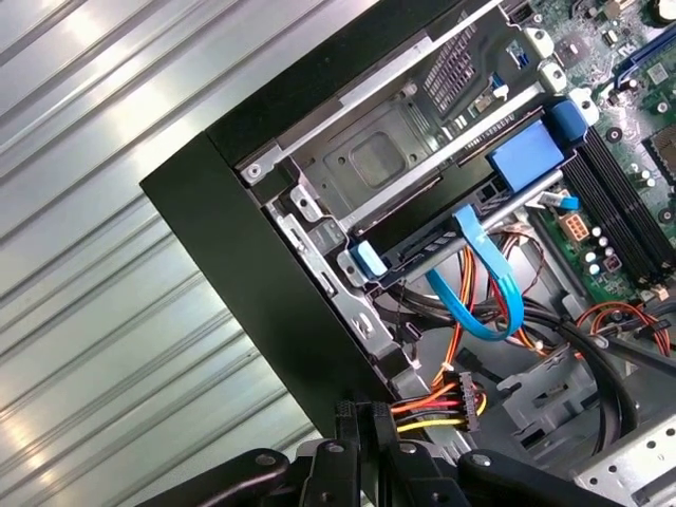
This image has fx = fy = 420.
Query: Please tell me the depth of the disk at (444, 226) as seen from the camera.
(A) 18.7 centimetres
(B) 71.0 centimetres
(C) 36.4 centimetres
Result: A
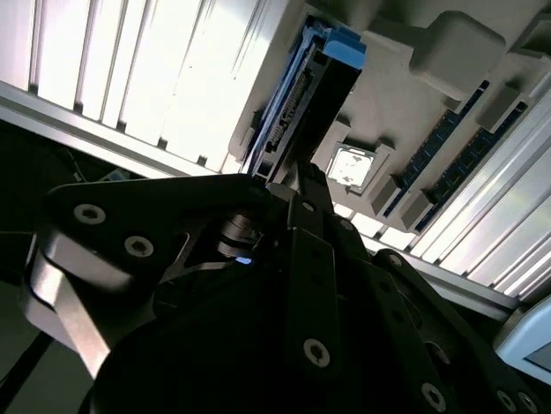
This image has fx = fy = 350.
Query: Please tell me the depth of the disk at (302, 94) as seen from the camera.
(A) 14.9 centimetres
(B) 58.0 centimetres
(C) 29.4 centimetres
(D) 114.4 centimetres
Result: A
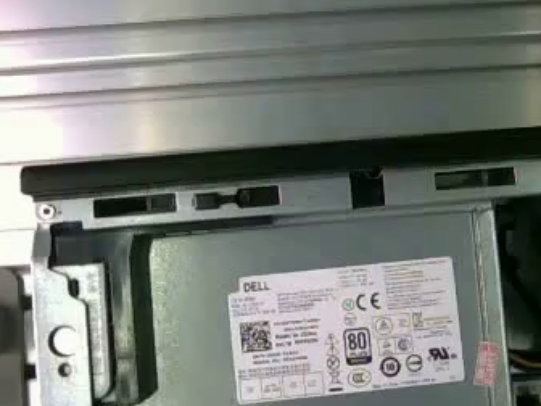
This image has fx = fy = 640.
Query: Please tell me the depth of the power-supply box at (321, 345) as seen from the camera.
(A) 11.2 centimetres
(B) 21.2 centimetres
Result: B
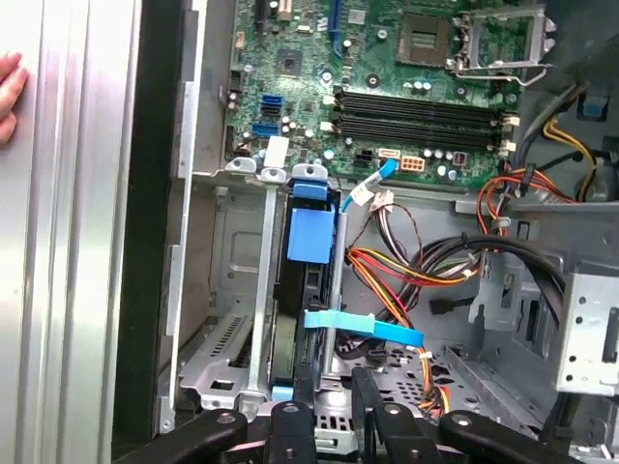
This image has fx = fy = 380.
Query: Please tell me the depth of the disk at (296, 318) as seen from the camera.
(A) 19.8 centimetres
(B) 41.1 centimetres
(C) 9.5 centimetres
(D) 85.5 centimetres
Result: A
